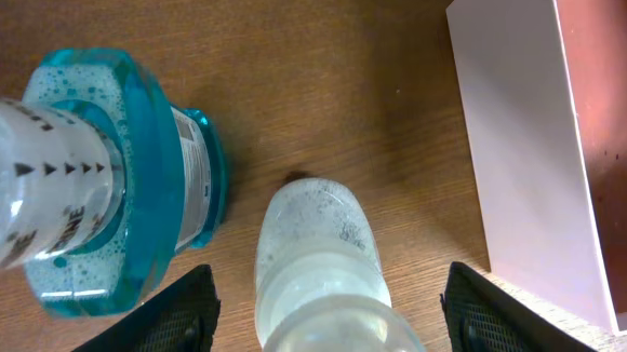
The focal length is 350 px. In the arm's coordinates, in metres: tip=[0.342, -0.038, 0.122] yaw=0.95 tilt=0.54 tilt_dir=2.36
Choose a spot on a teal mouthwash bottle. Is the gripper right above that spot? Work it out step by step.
Teal mouthwash bottle: at (108, 168)
Spot straight below the gripper: (330, 282)
Error right in the picture ≈ -0.052 m
Error up in the picture ≈ 0.029 m
Picture right, in the arm's axes = (cos(yaw), sin(yaw)) = (cos(0.95), sin(0.95)) = (0.582, 0.813)
Picture up, in the arm's axes = (-sin(yaw), cos(yaw)) = (-0.813, 0.582)
Move = error right · picture right + error up · picture up = -0.052 · (0.582, 0.813) + 0.029 · (-0.813, 0.582) = (-0.054, -0.025) m
Target = tip + move = (0.342, -0.038) + (-0.054, -0.025) = (0.288, -0.063) m
Length of the move = √((-0.054)² + (-0.025)²) = 0.060 m
Lined up (within 0.02 m)? 0.060 ≥ 0.02, so no
